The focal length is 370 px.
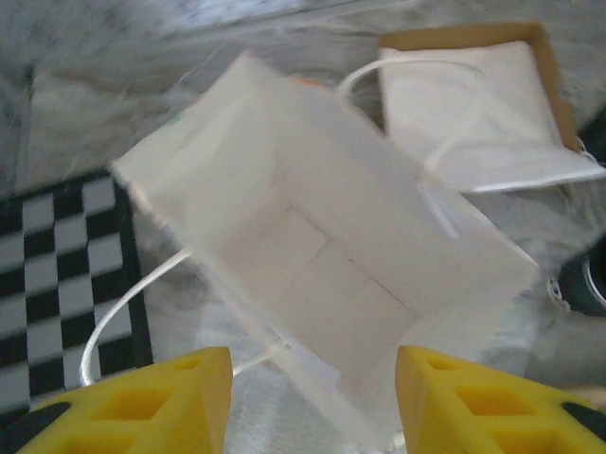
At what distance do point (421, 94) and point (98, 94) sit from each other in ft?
1.583

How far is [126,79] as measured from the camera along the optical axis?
57.4cm

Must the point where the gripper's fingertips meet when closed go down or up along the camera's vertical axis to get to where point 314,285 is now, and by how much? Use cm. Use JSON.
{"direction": "down", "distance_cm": 3.5}

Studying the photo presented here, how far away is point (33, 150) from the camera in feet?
1.794

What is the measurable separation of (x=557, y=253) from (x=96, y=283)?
0.545 m

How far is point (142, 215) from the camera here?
1.636ft

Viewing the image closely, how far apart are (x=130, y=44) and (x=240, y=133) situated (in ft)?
1.467

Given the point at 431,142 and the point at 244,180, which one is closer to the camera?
the point at 244,180

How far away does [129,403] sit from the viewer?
0.071 metres

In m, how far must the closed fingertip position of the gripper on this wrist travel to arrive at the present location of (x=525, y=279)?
0.131

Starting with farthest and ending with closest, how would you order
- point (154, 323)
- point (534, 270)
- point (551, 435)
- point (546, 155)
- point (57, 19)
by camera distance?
point (57, 19), point (154, 323), point (546, 155), point (534, 270), point (551, 435)

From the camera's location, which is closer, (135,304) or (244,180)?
(244,180)

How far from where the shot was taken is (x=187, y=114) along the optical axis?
24.4 cm

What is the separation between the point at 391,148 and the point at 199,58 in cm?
48.2

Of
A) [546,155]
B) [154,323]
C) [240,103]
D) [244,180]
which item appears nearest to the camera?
[240,103]

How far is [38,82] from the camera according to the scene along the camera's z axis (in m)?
0.588

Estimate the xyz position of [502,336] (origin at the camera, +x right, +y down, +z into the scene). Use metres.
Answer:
(0.219, 0.123, 0.415)

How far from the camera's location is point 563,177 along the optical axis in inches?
14.84

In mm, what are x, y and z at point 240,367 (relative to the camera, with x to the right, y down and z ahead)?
(-75, 158, 419)

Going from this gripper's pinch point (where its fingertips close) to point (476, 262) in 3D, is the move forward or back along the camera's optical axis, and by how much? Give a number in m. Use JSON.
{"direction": "forward", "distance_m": 0.126}

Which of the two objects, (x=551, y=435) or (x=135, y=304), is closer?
(x=551, y=435)

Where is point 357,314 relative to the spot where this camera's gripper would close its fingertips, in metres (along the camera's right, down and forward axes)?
(0.057, 0.067, 0.343)

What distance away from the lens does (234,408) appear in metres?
0.414

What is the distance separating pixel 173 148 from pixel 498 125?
402 mm

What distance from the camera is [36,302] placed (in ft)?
1.404

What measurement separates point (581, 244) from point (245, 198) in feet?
1.309

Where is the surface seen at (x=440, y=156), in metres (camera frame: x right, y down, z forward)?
(0.152, -0.081, 0.422)
